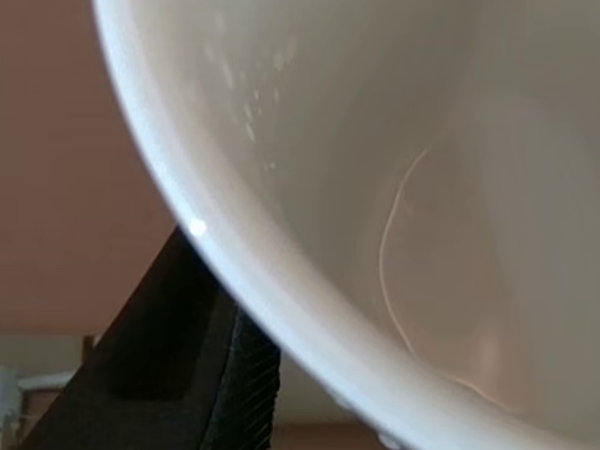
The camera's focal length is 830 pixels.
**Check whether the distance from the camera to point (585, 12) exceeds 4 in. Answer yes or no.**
Yes

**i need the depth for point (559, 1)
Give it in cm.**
13.0

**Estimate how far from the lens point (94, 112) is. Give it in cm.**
37.6

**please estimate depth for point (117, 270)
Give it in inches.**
17.3

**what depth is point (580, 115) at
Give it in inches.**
5.3

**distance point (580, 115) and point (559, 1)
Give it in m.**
0.019

